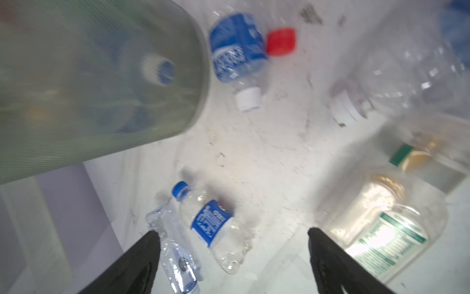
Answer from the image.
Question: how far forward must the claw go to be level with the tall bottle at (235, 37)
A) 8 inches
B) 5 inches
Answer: B

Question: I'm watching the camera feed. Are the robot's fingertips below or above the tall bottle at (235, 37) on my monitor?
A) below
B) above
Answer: A

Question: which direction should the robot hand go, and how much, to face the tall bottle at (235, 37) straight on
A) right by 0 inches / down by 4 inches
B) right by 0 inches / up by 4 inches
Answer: B

